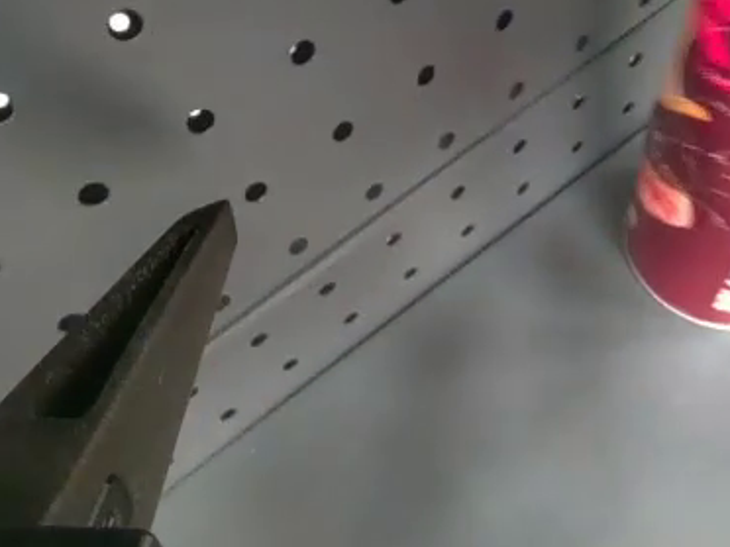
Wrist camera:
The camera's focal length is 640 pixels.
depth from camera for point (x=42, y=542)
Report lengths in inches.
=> about 2.7 in
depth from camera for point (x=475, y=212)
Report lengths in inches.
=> about 8.7 in
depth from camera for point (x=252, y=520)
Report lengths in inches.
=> about 8.4 in
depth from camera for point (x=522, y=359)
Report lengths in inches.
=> about 8.4 in
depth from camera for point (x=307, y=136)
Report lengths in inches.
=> about 6.3 in
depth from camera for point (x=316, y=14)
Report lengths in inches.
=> about 5.4 in
